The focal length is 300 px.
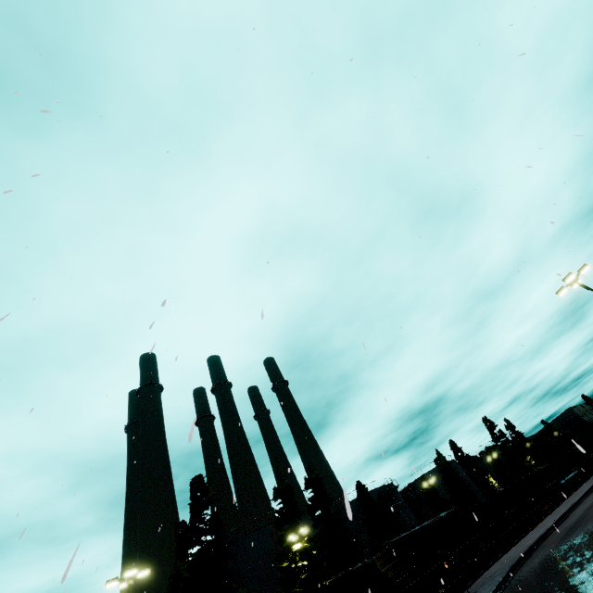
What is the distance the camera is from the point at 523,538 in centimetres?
3069

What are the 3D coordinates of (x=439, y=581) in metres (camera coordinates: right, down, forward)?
(12.03, 23.95, 24.92)

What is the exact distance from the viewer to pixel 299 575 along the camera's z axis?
95.2 ft

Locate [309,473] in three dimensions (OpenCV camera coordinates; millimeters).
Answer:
(1669, 23676, 39562)

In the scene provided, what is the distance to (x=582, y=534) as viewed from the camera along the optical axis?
60.5ft

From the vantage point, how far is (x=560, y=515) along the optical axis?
96.8 feet

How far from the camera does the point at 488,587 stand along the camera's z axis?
19.5 meters

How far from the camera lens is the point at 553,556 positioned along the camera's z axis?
18.0 m

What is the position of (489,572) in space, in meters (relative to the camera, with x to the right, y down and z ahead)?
(16.05, 22.91, 24.64)

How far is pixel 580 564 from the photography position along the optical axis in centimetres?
1352

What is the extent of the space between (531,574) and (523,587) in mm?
2238

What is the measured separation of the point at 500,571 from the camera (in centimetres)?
2209

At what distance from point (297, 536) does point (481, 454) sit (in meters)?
63.6

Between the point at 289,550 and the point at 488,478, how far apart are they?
46.3 meters

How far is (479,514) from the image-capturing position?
33.3 metres
